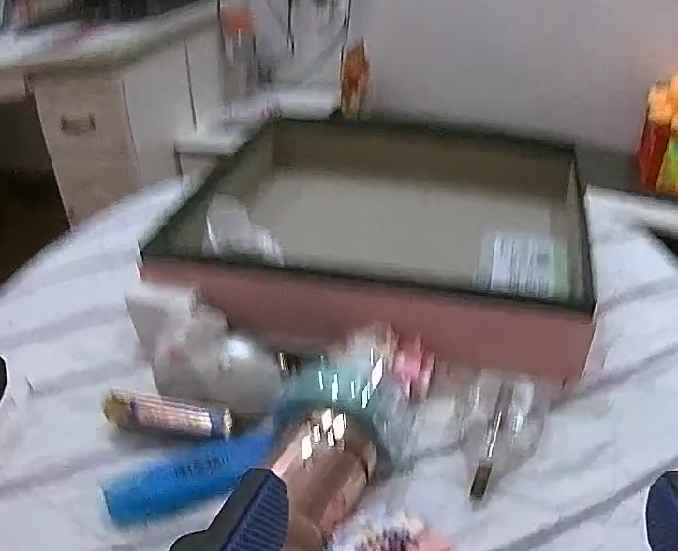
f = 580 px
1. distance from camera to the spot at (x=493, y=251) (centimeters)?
36.0 cm.
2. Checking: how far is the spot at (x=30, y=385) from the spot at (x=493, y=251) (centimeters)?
31.4 cm.
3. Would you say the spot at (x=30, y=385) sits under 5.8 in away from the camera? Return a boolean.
False
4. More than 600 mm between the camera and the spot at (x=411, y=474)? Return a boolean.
False
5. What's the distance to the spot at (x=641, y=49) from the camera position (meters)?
1.169 m.
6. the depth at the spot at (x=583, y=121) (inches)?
52.2 in.
